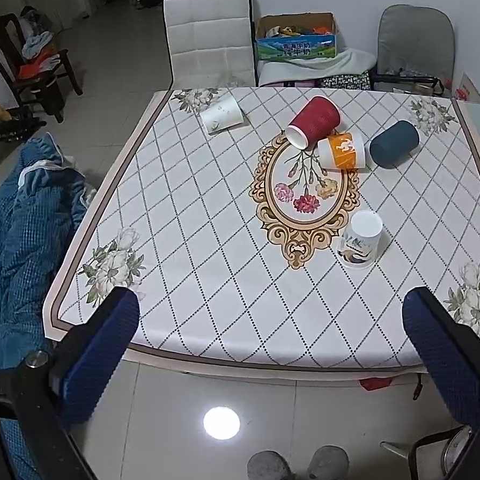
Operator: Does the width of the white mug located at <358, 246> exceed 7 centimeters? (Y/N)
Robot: N
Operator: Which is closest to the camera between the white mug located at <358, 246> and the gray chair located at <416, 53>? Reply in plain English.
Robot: The white mug, I think.
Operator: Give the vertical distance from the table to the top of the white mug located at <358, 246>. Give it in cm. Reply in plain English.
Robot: It reaches 8.8 centimeters.
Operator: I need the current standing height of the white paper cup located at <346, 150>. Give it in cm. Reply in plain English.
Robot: It stands 7.8 centimeters high.
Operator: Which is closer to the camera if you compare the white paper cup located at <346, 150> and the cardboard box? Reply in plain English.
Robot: The white paper cup, by the look of it.
